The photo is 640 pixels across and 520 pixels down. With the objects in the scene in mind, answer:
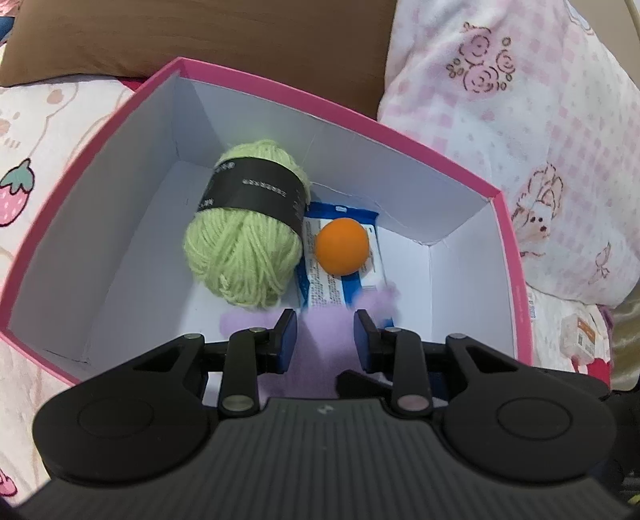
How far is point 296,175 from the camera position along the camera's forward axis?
203mm

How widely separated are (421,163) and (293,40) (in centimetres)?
18.5

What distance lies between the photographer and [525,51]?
0.633 feet

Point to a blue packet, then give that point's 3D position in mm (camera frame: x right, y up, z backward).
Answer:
(341, 288), at (12, -26, -217)

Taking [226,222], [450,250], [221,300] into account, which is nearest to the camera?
[226,222]

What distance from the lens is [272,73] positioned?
27.9 cm

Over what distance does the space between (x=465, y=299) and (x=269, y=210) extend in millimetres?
177

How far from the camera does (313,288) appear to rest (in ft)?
0.685

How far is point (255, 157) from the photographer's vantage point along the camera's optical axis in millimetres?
187

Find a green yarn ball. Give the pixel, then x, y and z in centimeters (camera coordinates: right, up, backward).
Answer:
[243, 248], at (-4.6, 0.3, -16.7)

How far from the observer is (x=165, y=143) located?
20.6 cm

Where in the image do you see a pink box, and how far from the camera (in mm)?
[320,100], 184 mm

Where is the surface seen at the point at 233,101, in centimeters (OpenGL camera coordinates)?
(-6.5, 10.9, -18.9)

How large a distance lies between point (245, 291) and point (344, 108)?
137 mm

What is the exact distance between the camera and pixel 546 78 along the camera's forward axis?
0.205m

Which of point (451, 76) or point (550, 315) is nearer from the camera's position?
point (451, 76)

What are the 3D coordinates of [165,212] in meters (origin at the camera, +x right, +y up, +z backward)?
(-0.130, 0.033, -0.219)

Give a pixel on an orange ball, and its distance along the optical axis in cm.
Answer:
[343, 246], 20.7 cm

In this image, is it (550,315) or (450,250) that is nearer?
(450,250)

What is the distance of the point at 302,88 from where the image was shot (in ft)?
0.969

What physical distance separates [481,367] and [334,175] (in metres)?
0.194
